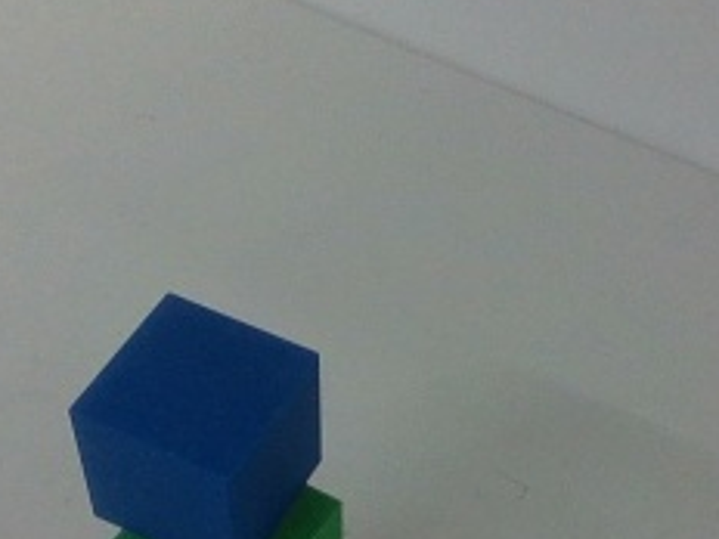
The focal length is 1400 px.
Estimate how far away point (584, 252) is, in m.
0.633
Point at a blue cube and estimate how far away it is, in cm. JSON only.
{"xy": [199, 404], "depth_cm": 37.2}
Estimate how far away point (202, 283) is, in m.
0.609
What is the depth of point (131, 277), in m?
0.609
